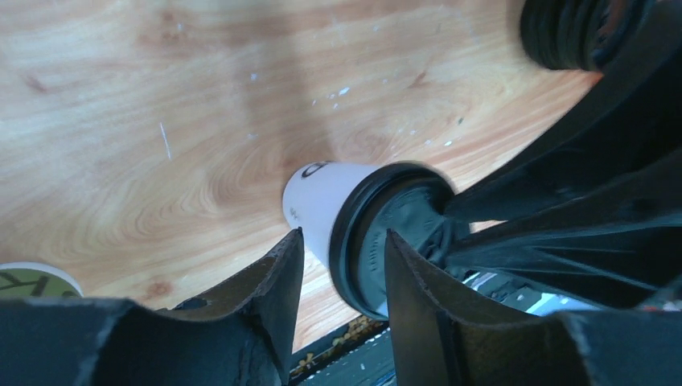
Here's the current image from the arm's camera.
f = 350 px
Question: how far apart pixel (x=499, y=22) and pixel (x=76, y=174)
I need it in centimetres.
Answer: 36.4 cm.

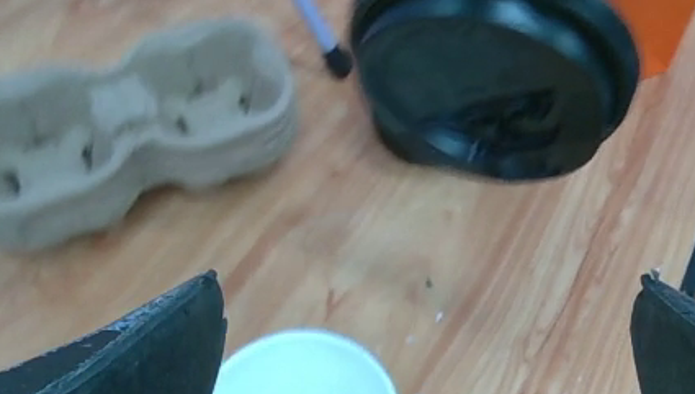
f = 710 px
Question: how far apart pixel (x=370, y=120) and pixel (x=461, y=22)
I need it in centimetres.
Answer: 39.3 cm.

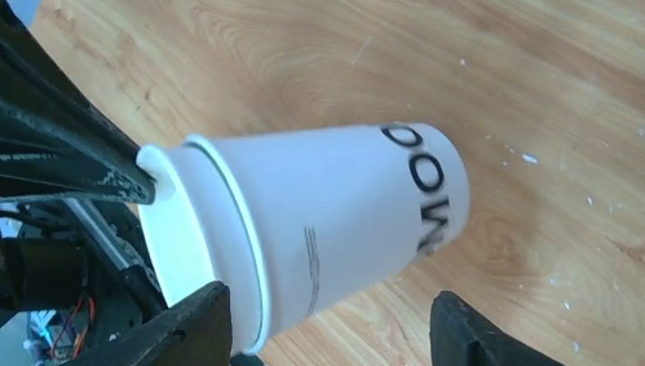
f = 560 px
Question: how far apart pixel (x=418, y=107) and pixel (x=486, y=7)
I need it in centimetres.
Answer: 6.8 cm.

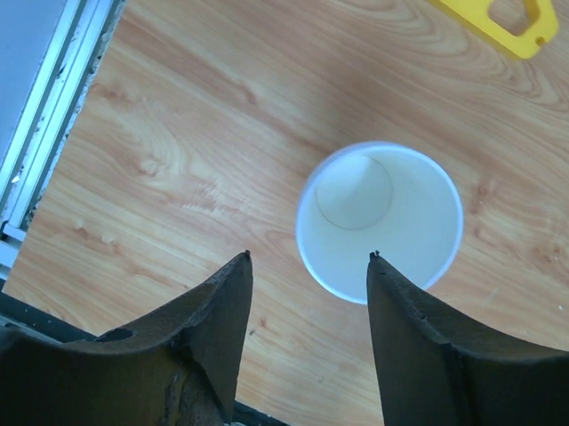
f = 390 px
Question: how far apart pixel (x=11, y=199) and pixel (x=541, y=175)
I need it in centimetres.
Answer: 46.7 cm.

